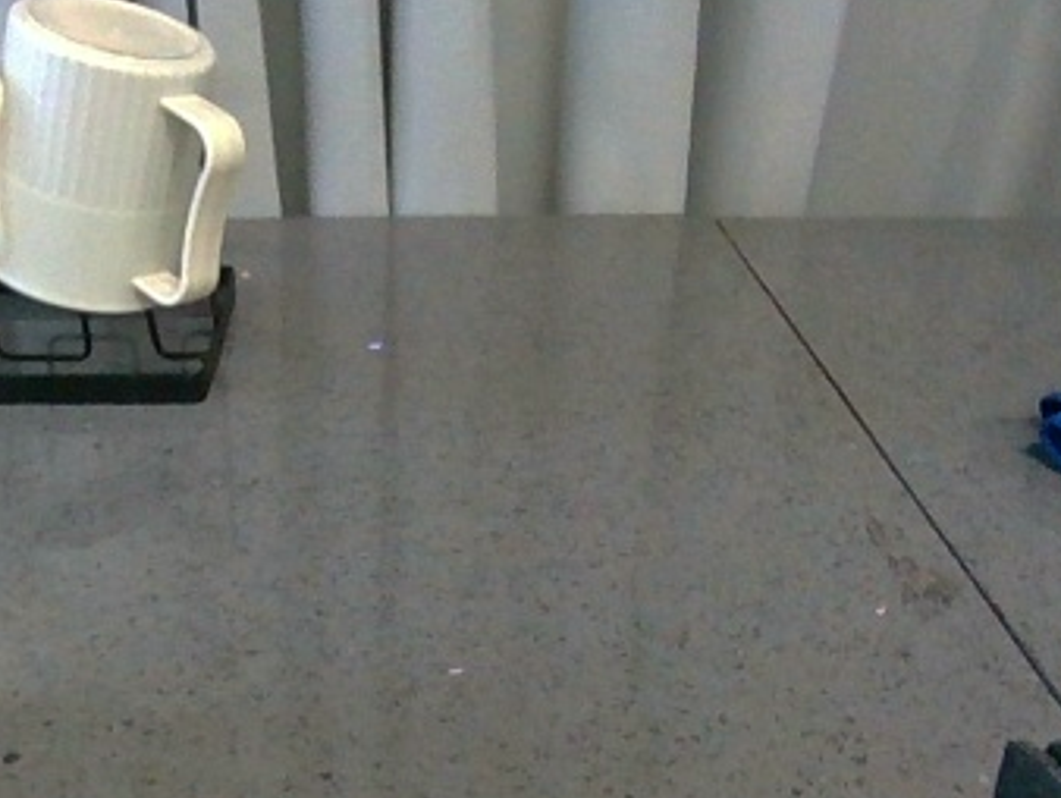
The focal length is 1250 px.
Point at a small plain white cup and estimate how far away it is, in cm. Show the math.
Position in the image: (120, 164)
Edges: (110, 313), (127, 3)
Size in the image = √((127 − 110)² + (313 − 3)²) = 310 px
Physical size ≈ 11.5 cm
Distance = focal length × physical size / size in the image = 1250 × 11.5 / 310 = 46.4 cm
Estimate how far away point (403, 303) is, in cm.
61.5
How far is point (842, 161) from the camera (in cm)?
73.6
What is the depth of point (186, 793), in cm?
32.1
